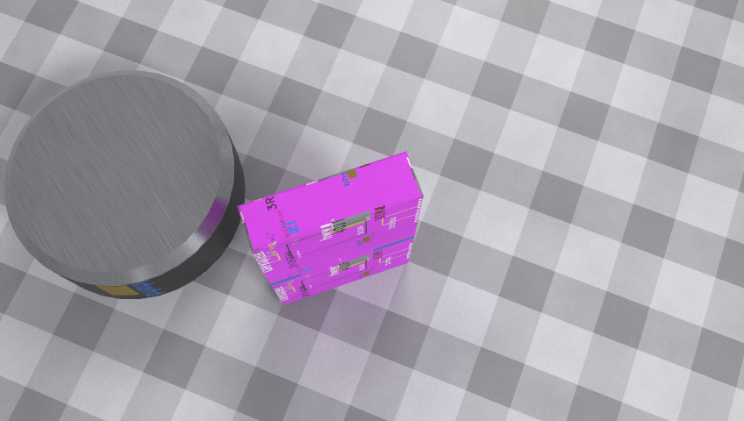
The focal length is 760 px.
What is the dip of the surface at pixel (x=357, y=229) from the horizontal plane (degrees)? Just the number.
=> 90
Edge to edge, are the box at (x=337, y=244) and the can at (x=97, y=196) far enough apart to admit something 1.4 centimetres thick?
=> Yes
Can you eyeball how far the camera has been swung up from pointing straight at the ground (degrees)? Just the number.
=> 17
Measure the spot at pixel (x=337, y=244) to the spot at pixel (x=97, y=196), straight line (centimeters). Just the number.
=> 9.7
